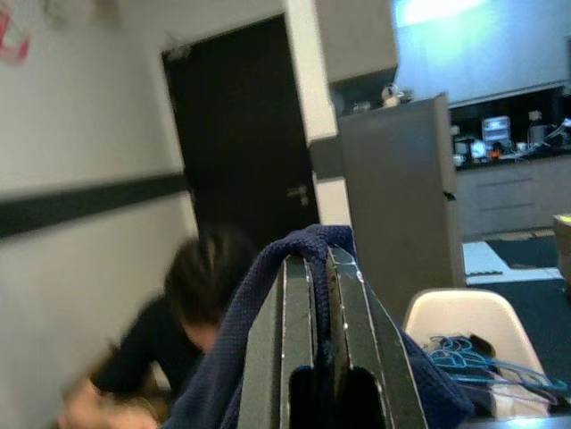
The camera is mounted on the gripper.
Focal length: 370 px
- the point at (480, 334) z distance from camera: 0.917 m
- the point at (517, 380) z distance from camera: 0.855 m
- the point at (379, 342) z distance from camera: 0.070 m
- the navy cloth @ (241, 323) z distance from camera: 0.104 m
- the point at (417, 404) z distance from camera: 0.061 m
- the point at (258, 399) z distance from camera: 0.064 m
